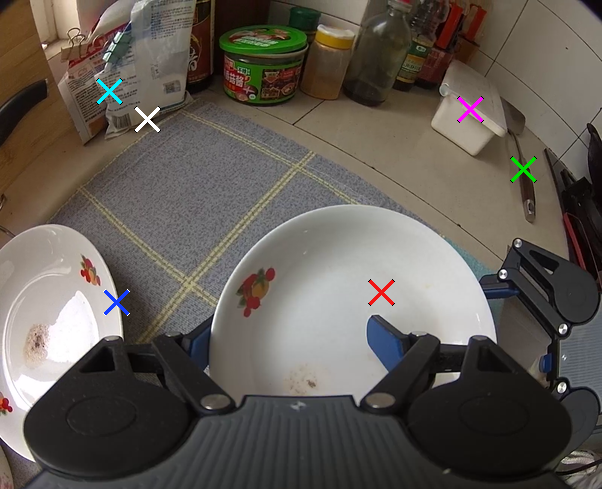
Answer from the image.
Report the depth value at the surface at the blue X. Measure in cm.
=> I'd say 14.3 cm.
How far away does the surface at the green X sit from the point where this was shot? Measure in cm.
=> About 34.8 cm.
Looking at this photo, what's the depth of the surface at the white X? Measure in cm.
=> It's about 25.6 cm away.
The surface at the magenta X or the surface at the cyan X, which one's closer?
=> Going with the surface at the cyan X.
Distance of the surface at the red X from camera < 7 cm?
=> Nope.
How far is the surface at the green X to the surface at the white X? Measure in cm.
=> I get 55.6 cm.
